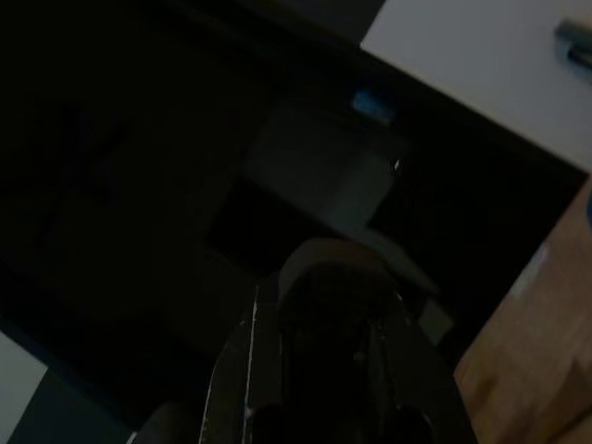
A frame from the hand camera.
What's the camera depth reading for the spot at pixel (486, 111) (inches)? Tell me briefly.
Approximately 29.2 in.
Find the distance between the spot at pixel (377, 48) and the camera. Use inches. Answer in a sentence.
I'd estimate 30.3 in.
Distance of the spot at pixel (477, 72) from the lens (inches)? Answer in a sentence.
I'd estimate 28.9 in.
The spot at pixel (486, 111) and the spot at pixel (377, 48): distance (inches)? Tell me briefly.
roughly 8.7 in
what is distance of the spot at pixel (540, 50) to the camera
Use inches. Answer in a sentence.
It's roughly 28.2 in from the lens.
